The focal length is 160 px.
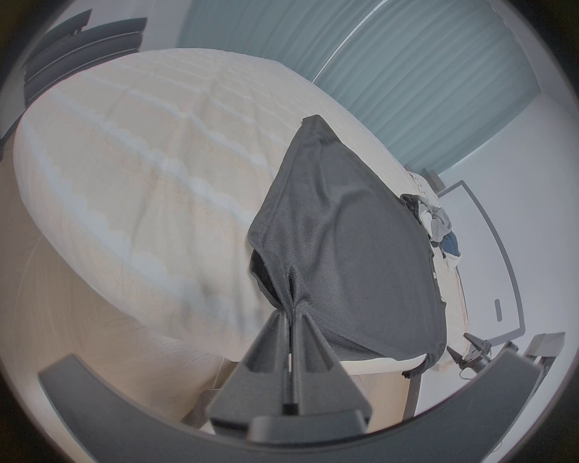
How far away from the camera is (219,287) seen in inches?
3.95

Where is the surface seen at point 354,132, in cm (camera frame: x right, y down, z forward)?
(27.4, -41.4, 55.9)

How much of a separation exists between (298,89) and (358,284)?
2.310ft

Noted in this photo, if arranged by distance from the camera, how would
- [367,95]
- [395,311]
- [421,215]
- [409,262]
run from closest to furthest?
1. [395,311]
2. [409,262]
3. [421,215]
4. [367,95]

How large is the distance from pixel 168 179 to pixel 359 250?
21.9 cm

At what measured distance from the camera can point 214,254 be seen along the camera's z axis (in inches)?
4.20

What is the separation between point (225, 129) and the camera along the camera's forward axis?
0.556 ft

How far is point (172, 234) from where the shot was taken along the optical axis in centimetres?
9.5

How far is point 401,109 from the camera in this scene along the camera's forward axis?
1036 mm

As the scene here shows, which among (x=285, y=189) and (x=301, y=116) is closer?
(x=285, y=189)

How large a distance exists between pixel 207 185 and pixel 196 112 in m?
0.125

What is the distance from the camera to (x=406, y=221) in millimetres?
361

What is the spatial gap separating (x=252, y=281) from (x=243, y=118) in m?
0.230

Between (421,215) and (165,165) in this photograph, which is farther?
(421,215)

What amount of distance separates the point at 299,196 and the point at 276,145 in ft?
0.321

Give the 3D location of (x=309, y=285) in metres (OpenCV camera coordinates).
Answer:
(0.017, 0.046, 0.129)

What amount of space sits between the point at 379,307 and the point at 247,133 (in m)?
0.285

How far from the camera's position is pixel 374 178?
34.6cm

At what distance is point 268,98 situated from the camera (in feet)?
0.931

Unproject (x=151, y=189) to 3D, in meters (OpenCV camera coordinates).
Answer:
(-0.108, -0.033, 0.096)

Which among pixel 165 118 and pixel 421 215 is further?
pixel 421 215

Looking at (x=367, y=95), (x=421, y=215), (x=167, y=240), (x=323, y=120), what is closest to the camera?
(x=167, y=240)

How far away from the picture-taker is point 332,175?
233mm
